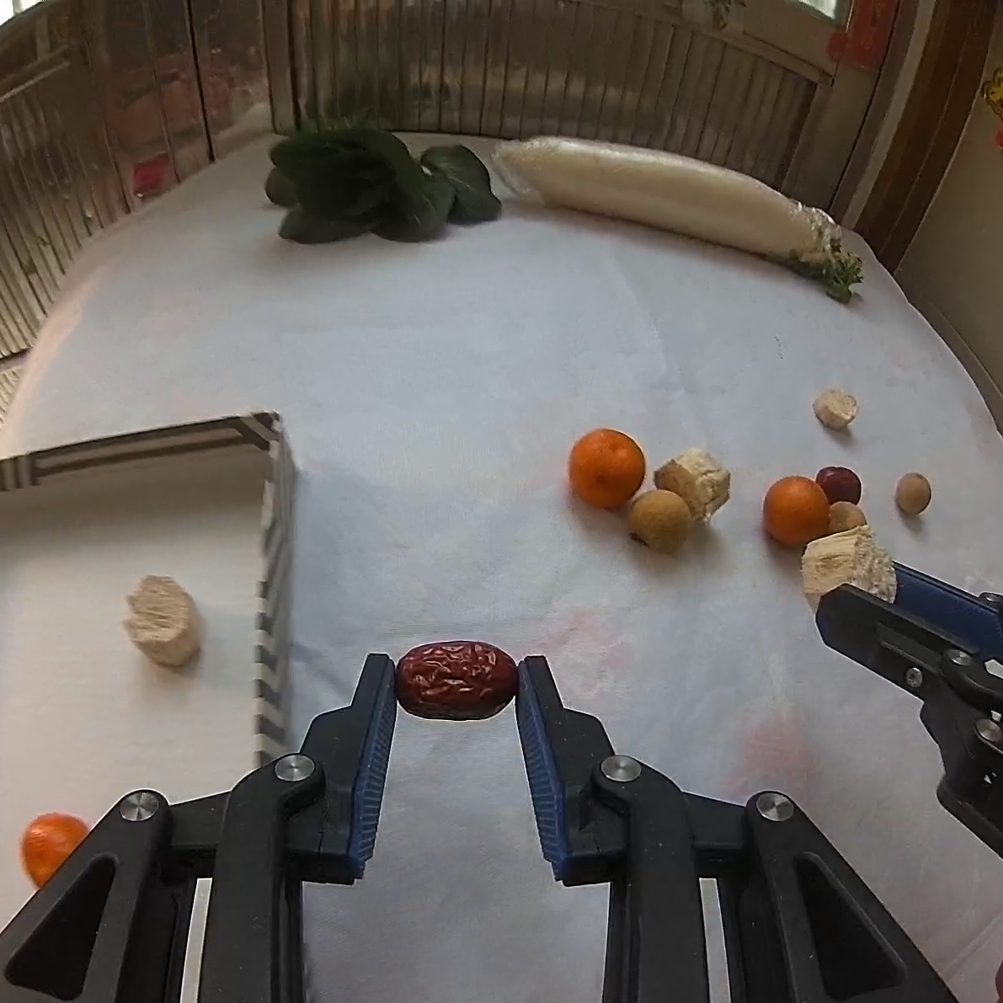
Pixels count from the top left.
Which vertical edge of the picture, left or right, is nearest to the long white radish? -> Right.
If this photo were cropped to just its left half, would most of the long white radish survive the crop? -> No.
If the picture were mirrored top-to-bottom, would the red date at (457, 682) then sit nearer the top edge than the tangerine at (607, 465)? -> Yes.
